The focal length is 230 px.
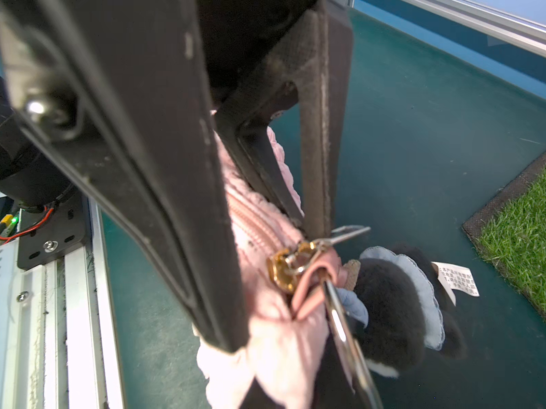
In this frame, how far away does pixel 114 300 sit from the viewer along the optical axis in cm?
26.0

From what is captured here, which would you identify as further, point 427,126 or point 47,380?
point 427,126

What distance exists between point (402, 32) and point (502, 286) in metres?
0.611

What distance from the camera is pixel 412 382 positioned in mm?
200

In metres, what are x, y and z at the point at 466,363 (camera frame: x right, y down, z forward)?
(0.176, 0.134, 0.203)

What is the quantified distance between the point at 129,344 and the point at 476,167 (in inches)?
18.81

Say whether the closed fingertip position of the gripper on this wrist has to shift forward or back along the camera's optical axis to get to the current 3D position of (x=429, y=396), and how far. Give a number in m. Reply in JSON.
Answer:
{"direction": "forward", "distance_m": 0.099}

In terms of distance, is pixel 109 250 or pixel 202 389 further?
pixel 109 250

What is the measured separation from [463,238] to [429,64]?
40.2 centimetres

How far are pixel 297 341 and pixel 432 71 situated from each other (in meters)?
0.595

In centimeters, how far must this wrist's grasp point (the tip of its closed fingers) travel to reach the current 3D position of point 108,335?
23.8

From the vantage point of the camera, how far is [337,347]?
63 mm

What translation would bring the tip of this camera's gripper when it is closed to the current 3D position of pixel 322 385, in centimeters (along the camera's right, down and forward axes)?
(0.2, -0.4, -3.6)

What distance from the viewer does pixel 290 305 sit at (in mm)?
75

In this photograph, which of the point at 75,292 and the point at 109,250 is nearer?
the point at 75,292

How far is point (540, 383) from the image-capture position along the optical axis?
192 mm

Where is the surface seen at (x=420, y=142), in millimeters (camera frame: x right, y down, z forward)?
(237, -93, 351)

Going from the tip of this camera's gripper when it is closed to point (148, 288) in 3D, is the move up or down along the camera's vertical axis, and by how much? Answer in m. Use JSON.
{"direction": "down", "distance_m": 0.038}

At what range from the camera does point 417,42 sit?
1.746 feet

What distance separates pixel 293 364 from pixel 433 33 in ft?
2.366

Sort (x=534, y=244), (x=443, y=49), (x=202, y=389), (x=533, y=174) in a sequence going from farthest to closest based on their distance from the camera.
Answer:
(x=443, y=49)
(x=533, y=174)
(x=534, y=244)
(x=202, y=389)

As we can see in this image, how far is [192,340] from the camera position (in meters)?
0.233

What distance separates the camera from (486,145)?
1.110ft

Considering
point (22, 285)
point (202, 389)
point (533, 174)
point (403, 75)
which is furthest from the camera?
point (403, 75)

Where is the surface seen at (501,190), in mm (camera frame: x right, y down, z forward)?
(311, -18, 294)

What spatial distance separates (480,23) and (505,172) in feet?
1.034

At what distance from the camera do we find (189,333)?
236 mm
